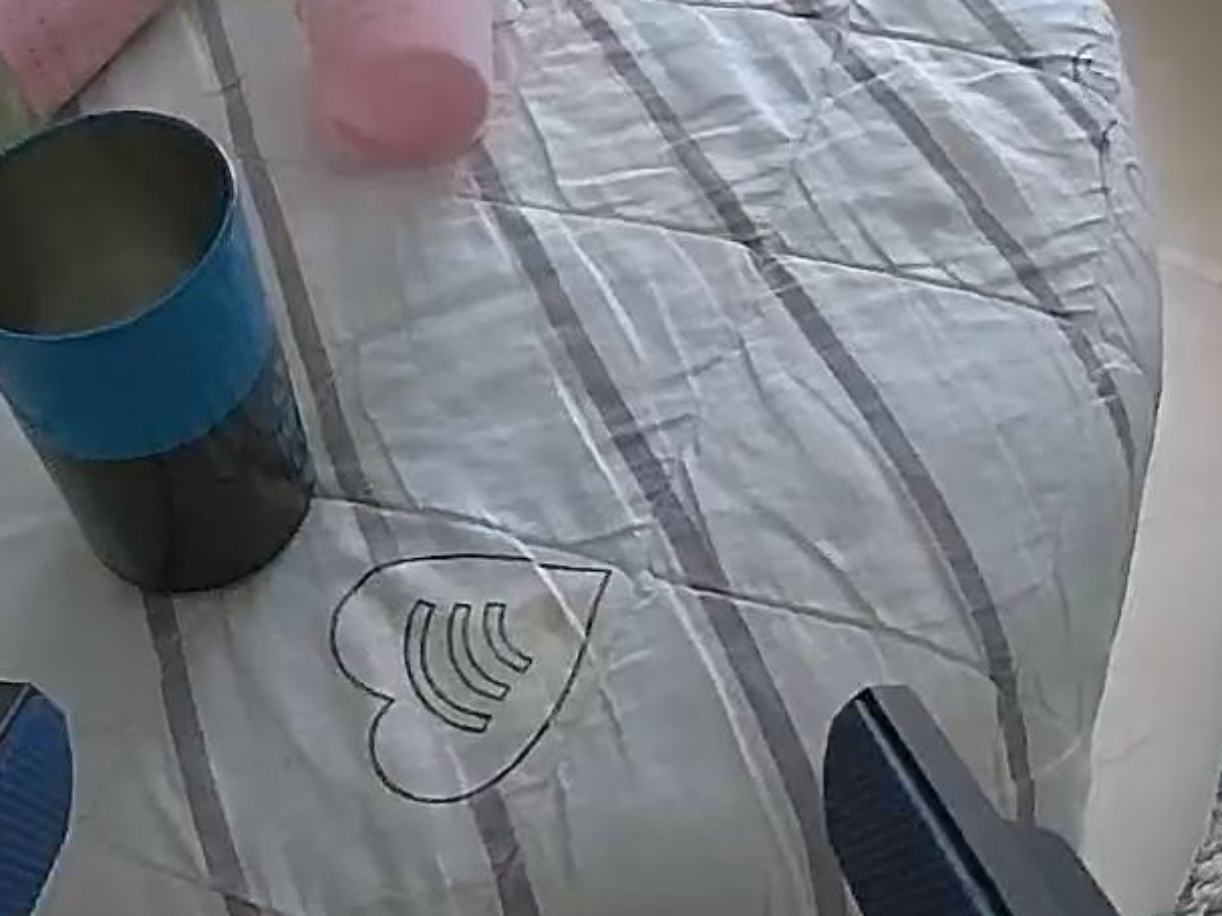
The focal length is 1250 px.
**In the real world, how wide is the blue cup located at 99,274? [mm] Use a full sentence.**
The estimated width of the blue cup located at 99,274 is 60 mm.

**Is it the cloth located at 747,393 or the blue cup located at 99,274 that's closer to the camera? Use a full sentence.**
Comparing the cloth located at 747,393 and the blue cup located at 99,274, the smaller distance from the camera belongs to the blue cup.

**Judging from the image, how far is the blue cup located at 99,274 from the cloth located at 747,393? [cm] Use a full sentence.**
The Euclidean distance from the blue cup located at 99,274 to the cloth located at 747,393 measures 16.7 cm.

